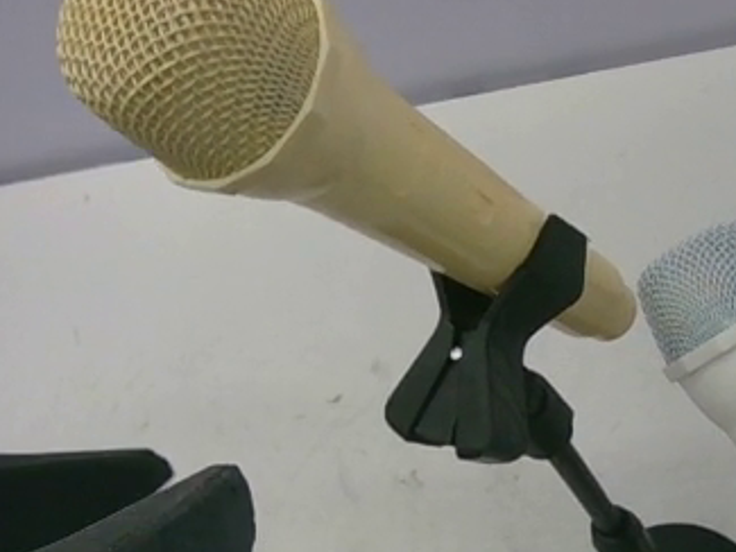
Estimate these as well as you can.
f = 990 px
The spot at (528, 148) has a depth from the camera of 78 cm.
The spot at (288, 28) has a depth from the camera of 20 cm.
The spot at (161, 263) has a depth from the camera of 89 cm.
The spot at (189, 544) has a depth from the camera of 13 cm.
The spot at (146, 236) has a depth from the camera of 92 cm.
